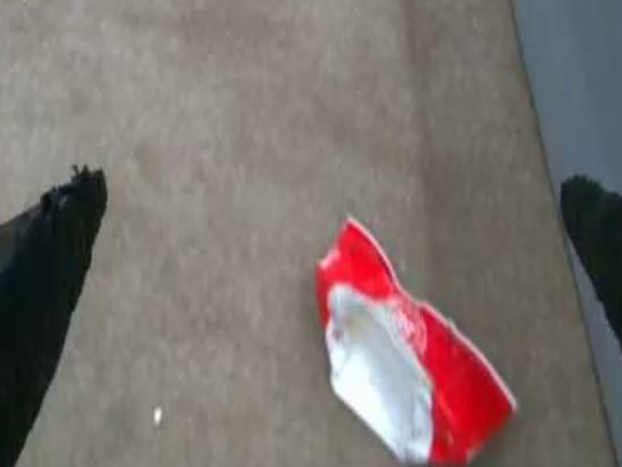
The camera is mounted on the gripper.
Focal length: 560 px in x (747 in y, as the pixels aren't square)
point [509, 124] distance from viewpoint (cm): 56
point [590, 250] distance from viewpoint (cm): 12
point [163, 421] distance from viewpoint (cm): 41
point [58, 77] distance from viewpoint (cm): 54
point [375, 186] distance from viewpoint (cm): 51
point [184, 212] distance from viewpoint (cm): 48
